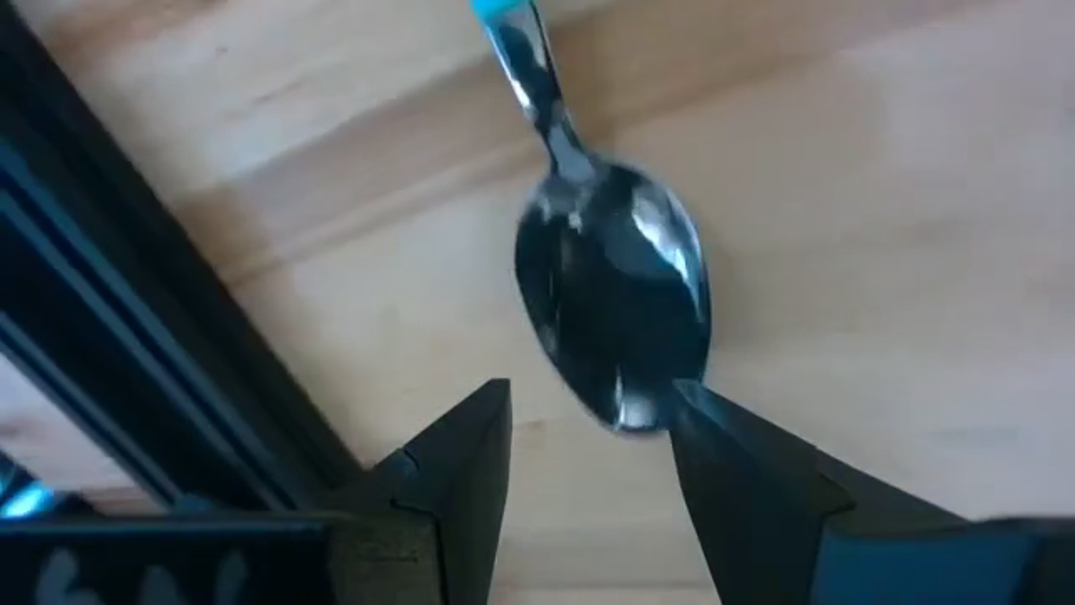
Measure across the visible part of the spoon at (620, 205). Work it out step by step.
Real span ≈ 3.0 cm
Edges: (519, 222), (675, 197)
Span in pixels = √((675 − 519)² + (222 − 197)²) = 158 px
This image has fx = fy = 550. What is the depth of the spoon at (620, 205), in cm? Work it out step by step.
Distance from the camera = focal length × real span / span in pixels = 550 × 3.0 / 158 = 10.4 cm
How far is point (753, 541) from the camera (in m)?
0.07
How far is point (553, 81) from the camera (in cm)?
9.9
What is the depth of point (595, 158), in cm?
10.4
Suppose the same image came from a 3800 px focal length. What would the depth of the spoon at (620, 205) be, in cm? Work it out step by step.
Distance from the camera = focal length × real span / span in pixels = 3800 × 3.0 / 158 = 72.2 cm
